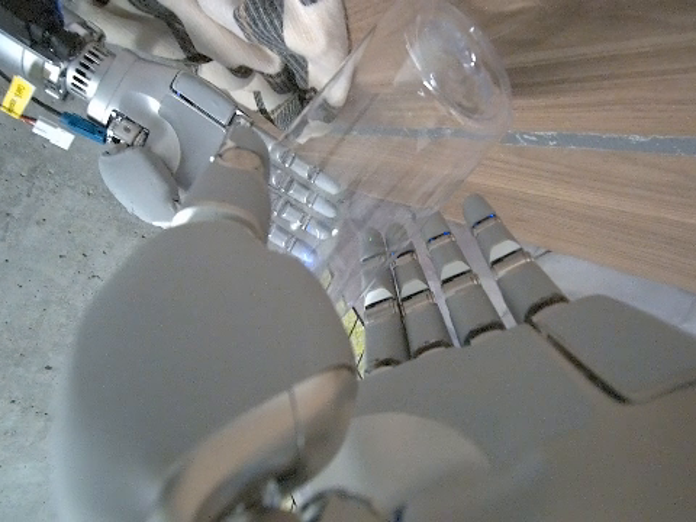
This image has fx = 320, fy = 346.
pixel [548, 216] further from lens than pixel [19, 34]
Reply YES or NO. Answer: YES
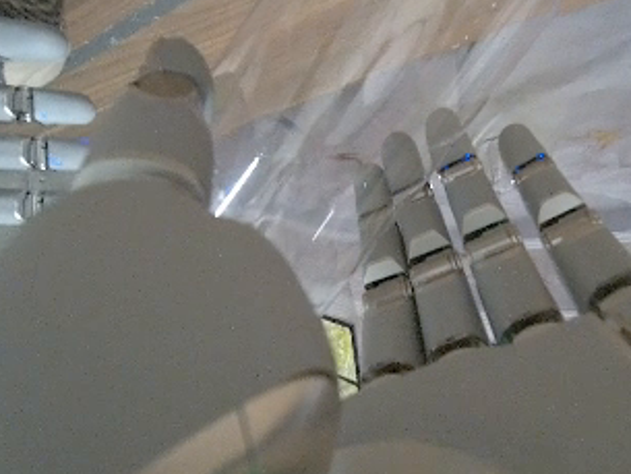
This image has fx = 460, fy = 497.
pixel [394, 336] further from lens than pixel [629, 241]
Reply YES or NO. Answer: NO
